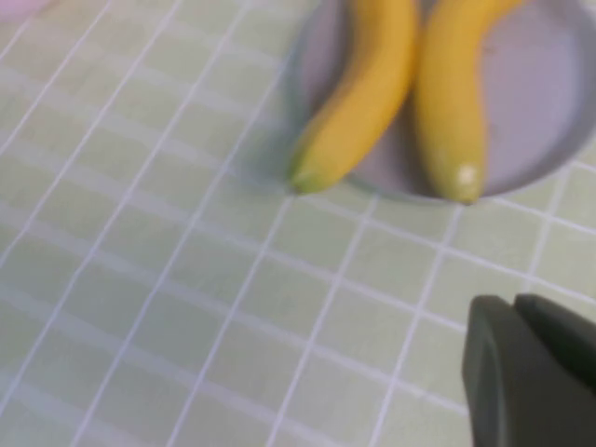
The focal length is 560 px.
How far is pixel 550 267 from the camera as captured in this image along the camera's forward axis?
33.2 cm

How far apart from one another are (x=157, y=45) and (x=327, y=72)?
4.86 inches

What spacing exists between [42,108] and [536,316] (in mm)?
376

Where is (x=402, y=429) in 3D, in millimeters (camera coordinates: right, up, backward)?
(57, -104, -304)

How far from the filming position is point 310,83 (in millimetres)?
380

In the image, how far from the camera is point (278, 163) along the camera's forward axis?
36.6 centimetres

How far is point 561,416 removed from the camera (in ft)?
0.237

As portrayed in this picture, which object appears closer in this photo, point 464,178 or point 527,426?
point 527,426

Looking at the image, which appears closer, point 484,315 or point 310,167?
point 484,315

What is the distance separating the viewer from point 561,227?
13.41 inches

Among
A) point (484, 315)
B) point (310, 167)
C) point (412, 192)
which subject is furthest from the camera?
point (412, 192)

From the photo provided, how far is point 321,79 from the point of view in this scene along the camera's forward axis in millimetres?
378

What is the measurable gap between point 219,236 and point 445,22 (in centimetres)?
19.0

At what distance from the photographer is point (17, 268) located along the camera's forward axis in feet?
1.158

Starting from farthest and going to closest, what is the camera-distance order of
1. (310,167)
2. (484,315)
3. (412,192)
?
(412,192)
(310,167)
(484,315)

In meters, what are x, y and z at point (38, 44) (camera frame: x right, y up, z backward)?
(-0.185, 0.138, -0.410)

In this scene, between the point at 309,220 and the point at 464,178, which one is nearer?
the point at 464,178

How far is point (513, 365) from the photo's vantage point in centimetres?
8.7

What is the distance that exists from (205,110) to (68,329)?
16.4 cm

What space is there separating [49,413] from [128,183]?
0.144 m

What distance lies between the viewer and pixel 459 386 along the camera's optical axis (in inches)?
12.18

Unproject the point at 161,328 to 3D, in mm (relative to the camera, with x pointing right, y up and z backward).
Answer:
(-79, -54, -332)

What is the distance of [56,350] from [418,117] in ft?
0.832
